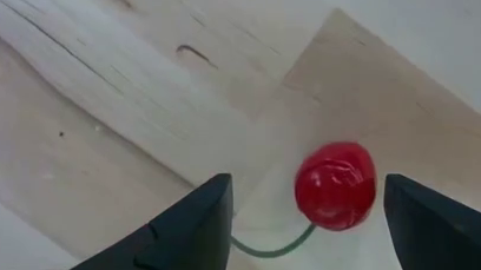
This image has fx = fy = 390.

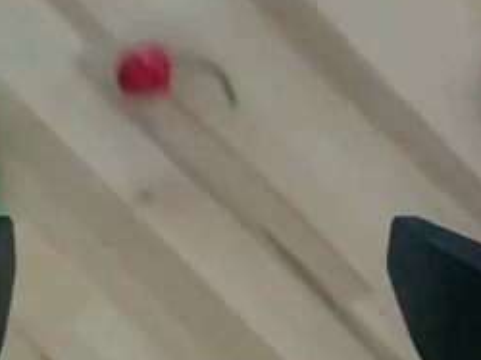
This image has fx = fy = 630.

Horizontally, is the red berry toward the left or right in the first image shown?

right

